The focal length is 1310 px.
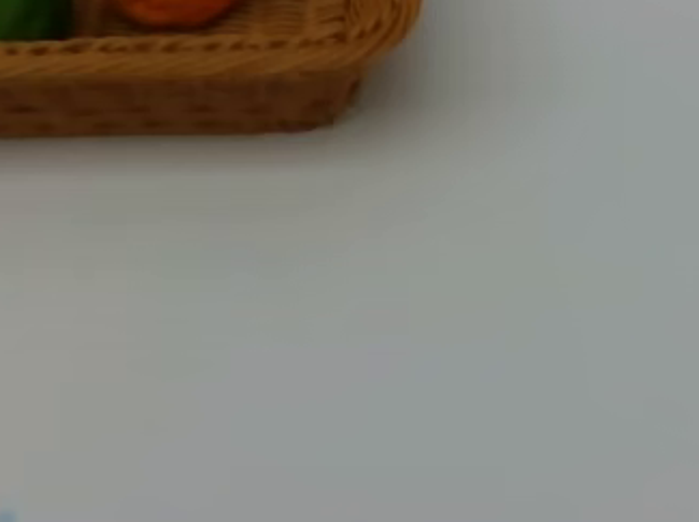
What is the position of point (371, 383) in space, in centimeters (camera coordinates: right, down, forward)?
(0.8, 4.3, 46.3)

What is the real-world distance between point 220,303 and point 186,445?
0.063 m

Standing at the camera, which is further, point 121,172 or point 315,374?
point 121,172

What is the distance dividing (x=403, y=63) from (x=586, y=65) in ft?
0.263

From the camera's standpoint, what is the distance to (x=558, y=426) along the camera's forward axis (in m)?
0.446

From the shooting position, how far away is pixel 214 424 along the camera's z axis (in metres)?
0.454

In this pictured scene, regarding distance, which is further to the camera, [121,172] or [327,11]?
[327,11]

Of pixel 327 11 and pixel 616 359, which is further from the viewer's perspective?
pixel 327 11

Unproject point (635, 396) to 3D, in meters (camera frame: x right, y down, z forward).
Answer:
(0.099, 0.047, 0.453)

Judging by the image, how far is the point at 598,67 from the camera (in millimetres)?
568

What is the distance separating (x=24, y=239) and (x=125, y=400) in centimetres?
9.3

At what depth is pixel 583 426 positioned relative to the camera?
1.462 ft

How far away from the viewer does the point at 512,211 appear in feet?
1.685

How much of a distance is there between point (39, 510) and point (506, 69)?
27.2 centimetres

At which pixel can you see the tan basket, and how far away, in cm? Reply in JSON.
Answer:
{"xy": [91, 82], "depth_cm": 50.8}

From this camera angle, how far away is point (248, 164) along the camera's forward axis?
540 mm

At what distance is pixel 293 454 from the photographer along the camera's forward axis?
0.445 metres

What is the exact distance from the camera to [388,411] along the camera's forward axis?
454 mm
